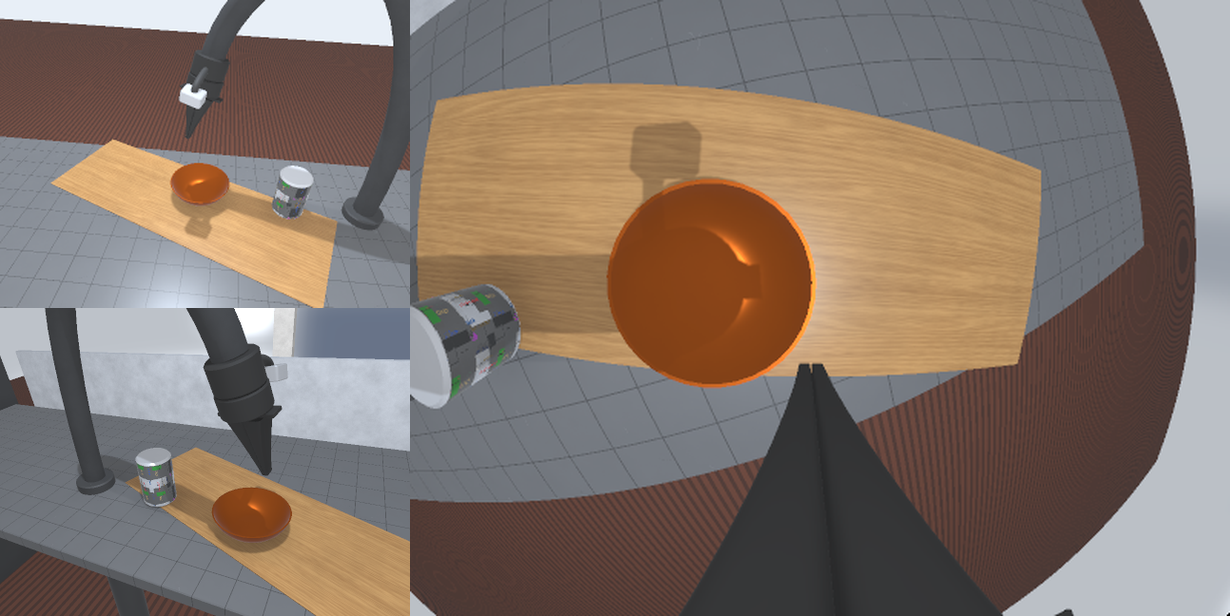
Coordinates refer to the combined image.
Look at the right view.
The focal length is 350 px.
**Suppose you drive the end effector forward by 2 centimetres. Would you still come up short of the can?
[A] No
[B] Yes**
A

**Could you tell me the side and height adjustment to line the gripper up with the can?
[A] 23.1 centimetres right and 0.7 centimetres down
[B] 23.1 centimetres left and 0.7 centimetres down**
B

